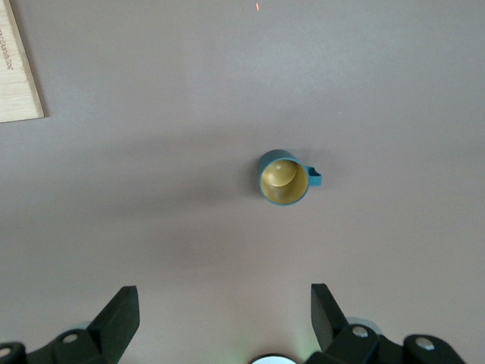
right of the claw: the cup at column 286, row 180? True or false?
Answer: True
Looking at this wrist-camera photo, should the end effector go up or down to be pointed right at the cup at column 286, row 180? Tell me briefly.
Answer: It's up.
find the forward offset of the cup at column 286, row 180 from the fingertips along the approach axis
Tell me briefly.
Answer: About 403mm along the axis.
